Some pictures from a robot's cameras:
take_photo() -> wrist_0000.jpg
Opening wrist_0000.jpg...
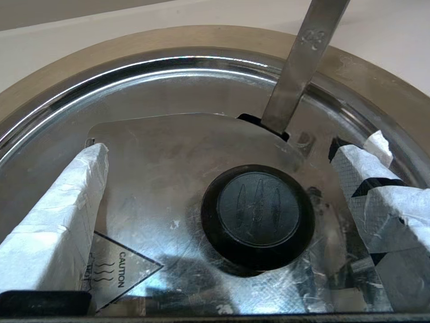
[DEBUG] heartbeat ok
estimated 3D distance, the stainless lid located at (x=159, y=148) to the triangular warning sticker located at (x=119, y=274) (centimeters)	5.9
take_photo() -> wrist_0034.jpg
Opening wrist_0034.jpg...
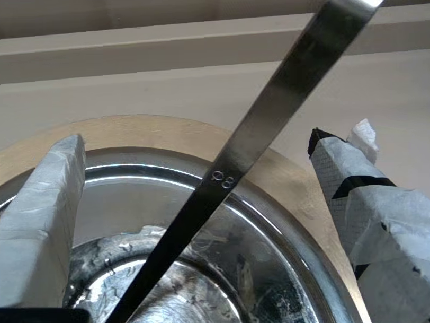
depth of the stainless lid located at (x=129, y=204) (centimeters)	19.0
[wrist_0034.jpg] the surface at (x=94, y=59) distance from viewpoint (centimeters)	22.0
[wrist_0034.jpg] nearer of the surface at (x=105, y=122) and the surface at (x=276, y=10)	surface at (x=105, y=122)
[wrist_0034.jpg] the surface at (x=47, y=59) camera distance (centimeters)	21.4
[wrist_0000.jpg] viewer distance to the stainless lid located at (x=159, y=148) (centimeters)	13.8
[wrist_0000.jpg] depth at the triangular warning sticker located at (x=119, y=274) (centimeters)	11.0
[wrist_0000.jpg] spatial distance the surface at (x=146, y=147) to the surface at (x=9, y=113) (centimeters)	8.7
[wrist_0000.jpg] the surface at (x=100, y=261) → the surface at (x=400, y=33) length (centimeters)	22.9
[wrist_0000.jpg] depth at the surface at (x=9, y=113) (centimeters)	15.5
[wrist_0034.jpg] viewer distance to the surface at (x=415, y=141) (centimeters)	22.9
